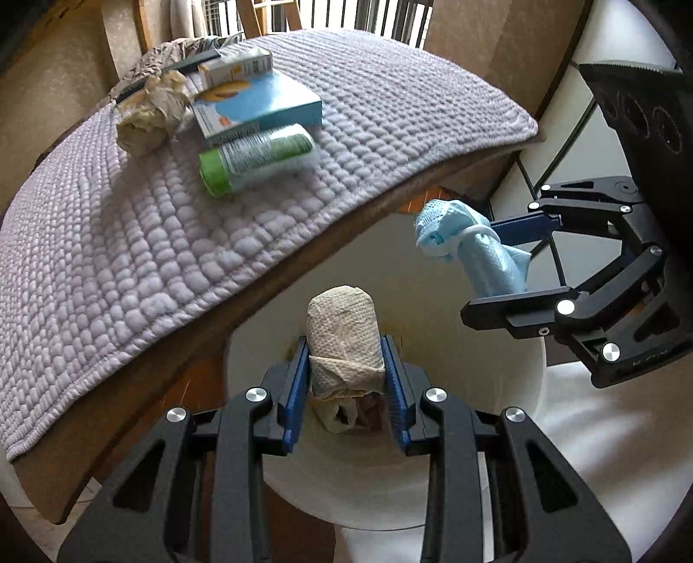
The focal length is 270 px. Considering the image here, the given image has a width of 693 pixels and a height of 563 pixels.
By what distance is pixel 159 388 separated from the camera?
9.0 cm

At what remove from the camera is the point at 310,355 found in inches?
4.01

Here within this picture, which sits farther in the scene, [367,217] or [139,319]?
[367,217]

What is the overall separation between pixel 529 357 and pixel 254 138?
0.28 m

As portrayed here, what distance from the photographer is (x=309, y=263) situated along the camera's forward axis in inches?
4.90

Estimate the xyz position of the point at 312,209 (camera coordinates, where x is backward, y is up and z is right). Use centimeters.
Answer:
(-12.7, 3.6, -1.6)

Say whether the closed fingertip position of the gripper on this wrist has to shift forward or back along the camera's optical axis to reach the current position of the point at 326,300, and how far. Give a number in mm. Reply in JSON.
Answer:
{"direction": "back", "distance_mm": 21}

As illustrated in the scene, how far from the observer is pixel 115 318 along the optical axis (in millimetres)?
94

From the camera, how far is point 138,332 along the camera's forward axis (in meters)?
0.09

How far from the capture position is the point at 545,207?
0.406 ft

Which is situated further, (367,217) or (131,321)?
(367,217)

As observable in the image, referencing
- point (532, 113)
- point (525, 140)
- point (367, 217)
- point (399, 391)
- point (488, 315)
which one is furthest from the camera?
point (532, 113)

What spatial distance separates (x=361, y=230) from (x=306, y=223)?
29 mm

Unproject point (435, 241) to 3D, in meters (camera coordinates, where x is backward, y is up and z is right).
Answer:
(-0.126, 0.021, 0.045)

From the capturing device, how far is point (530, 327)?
8.9 centimetres

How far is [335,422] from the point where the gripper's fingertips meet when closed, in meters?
0.25

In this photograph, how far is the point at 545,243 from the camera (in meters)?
0.74

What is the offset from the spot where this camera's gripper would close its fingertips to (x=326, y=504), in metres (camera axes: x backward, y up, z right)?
(-0.016, -0.130, -0.013)

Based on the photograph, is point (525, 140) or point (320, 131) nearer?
point (320, 131)

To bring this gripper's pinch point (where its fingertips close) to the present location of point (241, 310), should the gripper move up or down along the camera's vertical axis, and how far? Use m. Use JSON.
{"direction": "up", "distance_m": 0.023}

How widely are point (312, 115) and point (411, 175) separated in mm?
75

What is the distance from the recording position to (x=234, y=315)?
0.11 m

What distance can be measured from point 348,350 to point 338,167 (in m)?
0.10

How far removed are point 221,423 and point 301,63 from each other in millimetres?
335

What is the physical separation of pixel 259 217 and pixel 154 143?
11.4 cm

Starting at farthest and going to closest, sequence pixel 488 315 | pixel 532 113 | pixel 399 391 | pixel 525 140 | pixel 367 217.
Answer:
pixel 532 113 > pixel 525 140 > pixel 367 217 > pixel 488 315 > pixel 399 391

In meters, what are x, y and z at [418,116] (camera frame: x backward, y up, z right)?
(-0.180, 0.135, 0.060)
